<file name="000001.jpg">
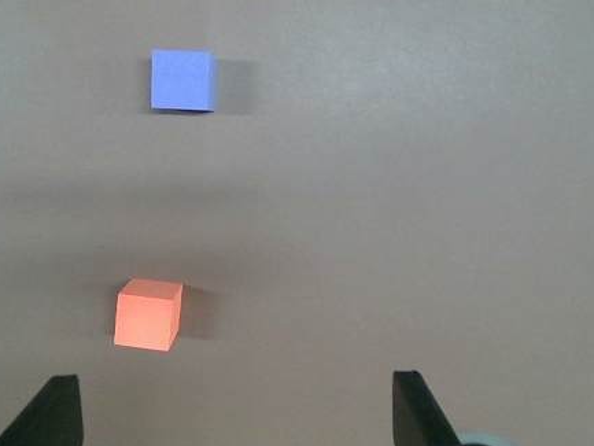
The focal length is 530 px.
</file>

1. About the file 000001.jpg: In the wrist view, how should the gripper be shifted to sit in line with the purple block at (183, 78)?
3.0in to the left; 5.0in up
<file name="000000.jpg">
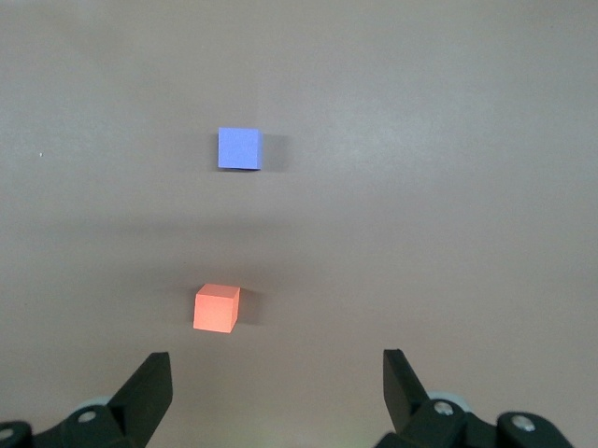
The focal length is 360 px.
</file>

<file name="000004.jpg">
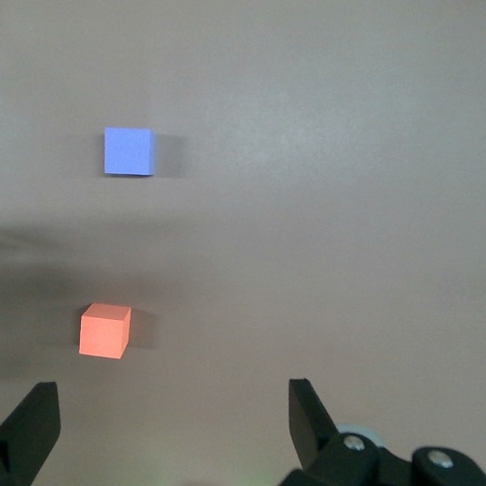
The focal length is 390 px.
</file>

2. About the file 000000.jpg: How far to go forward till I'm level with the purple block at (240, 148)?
~15.8in
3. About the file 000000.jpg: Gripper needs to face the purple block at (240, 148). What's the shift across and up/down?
3.0in to the left; 5.1in up
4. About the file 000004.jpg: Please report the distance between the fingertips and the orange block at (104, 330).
~16.7in
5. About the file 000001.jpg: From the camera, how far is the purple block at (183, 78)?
~21.6in
